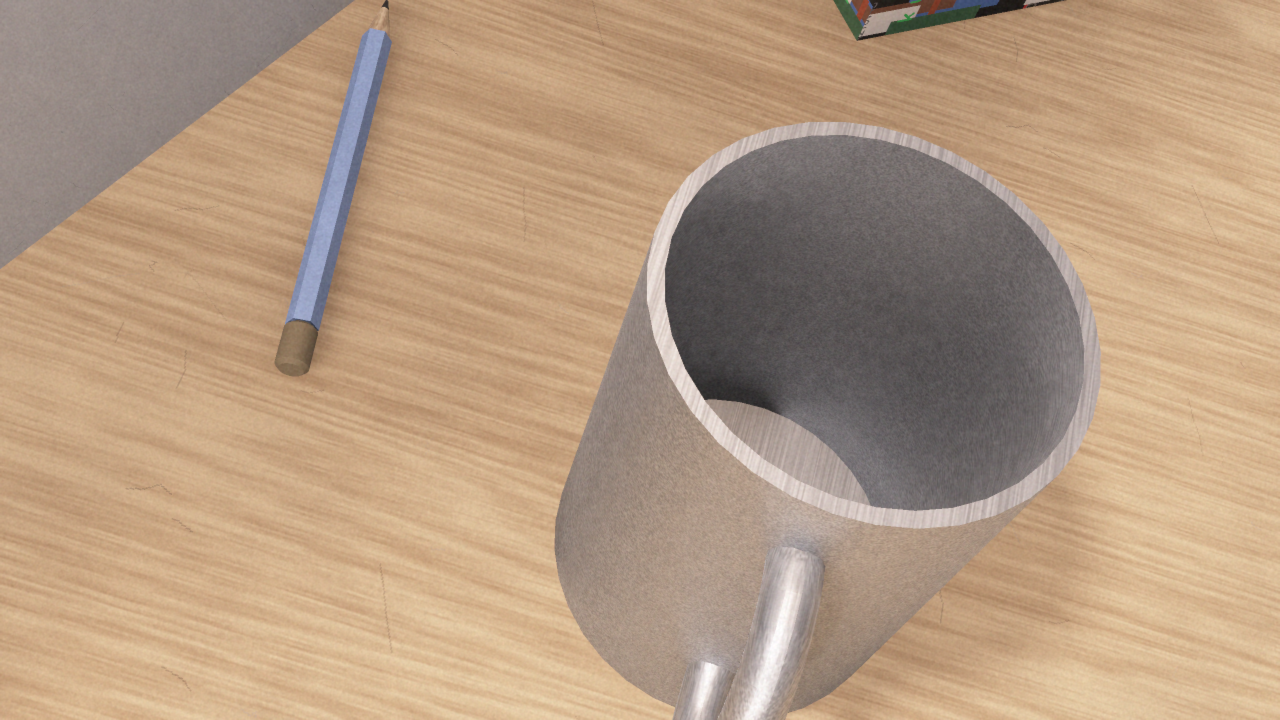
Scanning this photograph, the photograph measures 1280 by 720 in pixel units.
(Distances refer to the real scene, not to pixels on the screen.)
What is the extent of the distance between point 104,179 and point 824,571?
207mm

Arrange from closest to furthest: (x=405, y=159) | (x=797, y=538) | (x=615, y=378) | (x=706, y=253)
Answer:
(x=797, y=538), (x=615, y=378), (x=706, y=253), (x=405, y=159)

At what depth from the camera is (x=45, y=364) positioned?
325 millimetres

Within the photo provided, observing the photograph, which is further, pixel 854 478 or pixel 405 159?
pixel 405 159

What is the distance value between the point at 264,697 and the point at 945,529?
149mm

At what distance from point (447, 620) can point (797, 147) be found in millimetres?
128

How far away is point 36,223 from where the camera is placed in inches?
13.18

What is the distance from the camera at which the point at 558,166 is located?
0.38m

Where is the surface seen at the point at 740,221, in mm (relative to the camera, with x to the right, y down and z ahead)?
(19, -27, 279)

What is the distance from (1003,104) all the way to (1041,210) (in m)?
0.04

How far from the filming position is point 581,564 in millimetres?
303

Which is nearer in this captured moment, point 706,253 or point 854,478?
point 706,253

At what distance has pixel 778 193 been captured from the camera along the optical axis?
275mm

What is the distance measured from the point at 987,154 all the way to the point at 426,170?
6.23 inches

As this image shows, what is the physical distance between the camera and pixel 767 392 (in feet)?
1.13

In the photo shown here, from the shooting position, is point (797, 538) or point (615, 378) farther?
point (615, 378)

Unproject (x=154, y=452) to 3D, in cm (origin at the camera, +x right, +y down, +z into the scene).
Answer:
(-10.7, 2.0, 31.9)

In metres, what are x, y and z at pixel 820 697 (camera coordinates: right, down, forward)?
(0.040, 0.074, 0.318)

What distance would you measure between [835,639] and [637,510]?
45 millimetres

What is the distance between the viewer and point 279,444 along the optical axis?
0.33 metres

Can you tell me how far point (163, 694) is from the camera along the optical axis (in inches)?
11.59

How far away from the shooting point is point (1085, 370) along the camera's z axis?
0.809 ft

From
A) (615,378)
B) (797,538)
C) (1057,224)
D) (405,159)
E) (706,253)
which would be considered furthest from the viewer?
(1057,224)
